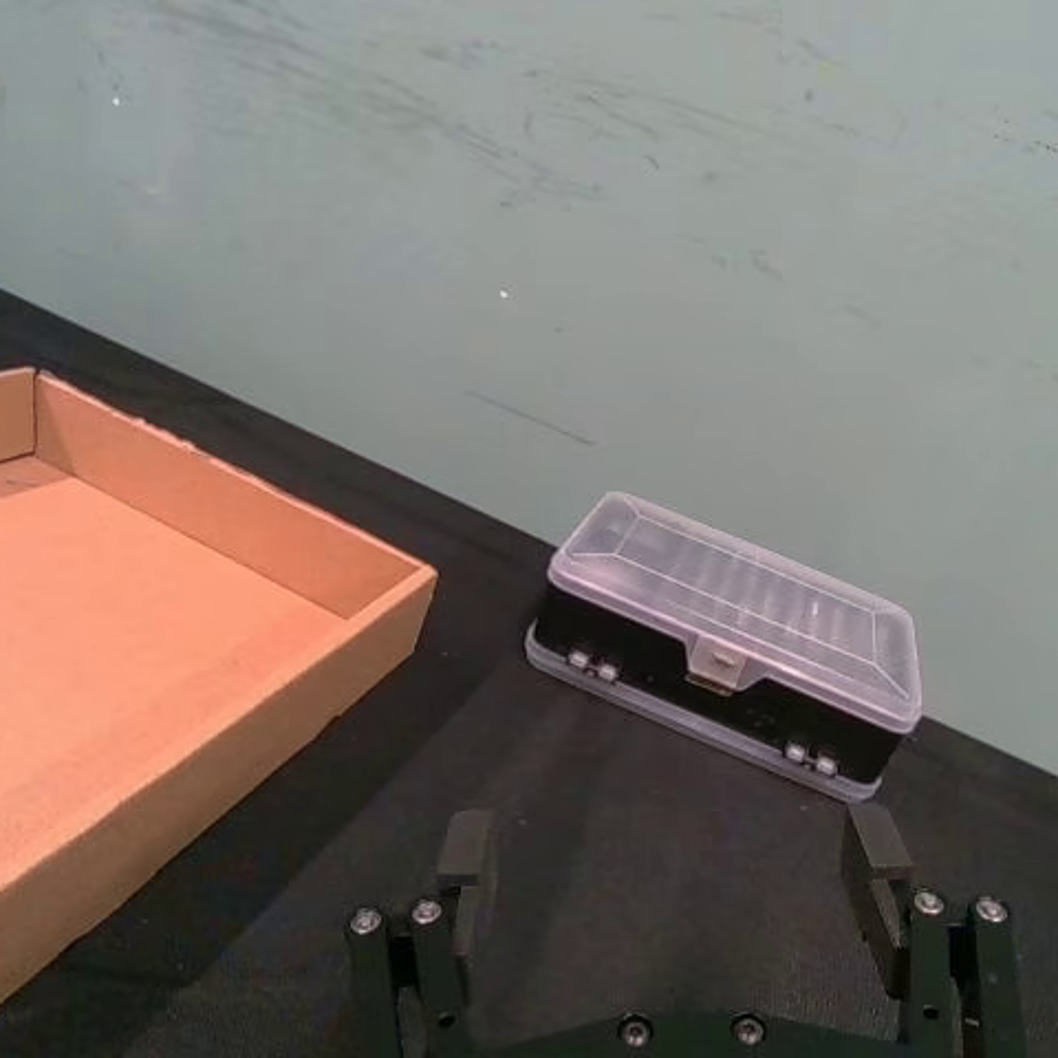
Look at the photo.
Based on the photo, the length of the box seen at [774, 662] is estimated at 15 centimeters.
